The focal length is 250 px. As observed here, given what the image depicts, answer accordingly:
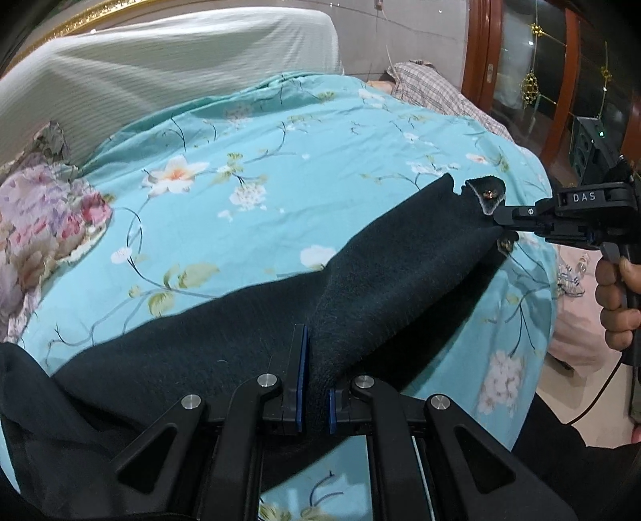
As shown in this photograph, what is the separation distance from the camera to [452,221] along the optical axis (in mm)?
187

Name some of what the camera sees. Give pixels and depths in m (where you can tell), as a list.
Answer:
- wooden cabinet [561,80]
- turquoise floral bedspread [281,168]: 0.324 m
- floral pillow [44,225]
- button [490,195]: 0.182 m

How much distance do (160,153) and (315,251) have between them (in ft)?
1.212

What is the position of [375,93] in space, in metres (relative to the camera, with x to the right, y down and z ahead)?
(0.180, -0.523, 0.582)

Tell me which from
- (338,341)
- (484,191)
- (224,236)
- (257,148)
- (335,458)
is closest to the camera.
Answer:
(338,341)

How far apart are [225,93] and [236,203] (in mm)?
383

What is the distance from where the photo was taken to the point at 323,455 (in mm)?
122

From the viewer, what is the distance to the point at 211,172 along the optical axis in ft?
1.099

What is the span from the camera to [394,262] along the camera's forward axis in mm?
158

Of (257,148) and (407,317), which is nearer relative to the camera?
(407,317)

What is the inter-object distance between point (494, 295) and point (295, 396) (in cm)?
20.5

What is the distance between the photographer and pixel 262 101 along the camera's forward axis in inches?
18.01

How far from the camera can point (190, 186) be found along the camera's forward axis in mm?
319

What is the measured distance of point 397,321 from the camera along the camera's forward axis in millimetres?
117

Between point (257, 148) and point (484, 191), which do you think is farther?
point (257, 148)

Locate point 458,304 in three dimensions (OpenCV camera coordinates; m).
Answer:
(0.117, 0.029, 0.175)

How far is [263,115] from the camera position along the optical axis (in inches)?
18.25

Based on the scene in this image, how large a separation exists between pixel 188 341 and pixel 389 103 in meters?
0.661
